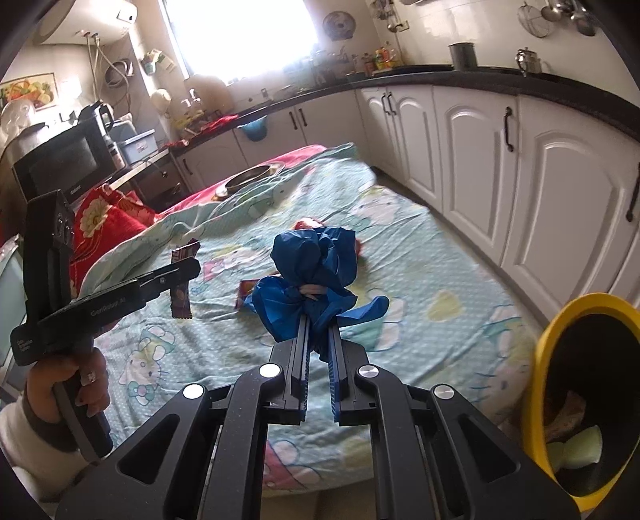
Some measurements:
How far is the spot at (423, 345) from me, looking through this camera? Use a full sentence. From where the picture was taken, the spot at (423, 345) is about 17.5 cm away.
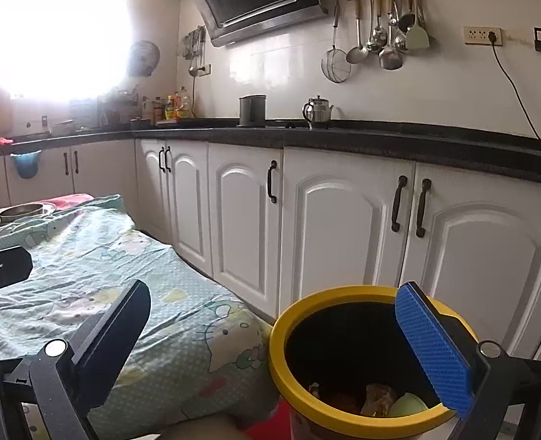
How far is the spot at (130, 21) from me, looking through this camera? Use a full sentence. From where the picture was taken, the spot at (130, 21) is about 187.7 cm away.
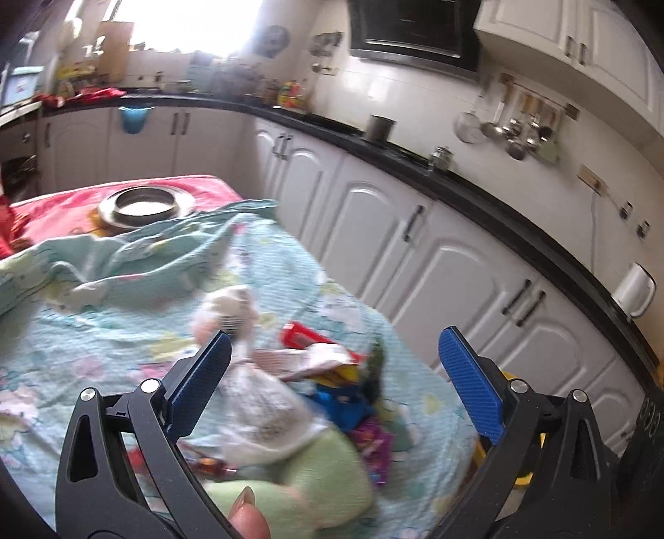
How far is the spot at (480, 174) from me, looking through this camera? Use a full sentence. From where the picture was taken, the spot at (480, 174) is about 106.8 cm away.
